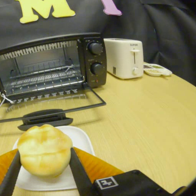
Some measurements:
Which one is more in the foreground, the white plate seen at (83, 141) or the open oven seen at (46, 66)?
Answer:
The white plate is in front.
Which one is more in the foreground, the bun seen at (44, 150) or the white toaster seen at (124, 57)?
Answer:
The bun is in front.
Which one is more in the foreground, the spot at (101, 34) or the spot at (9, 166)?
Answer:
The spot at (9, 166) is in front.
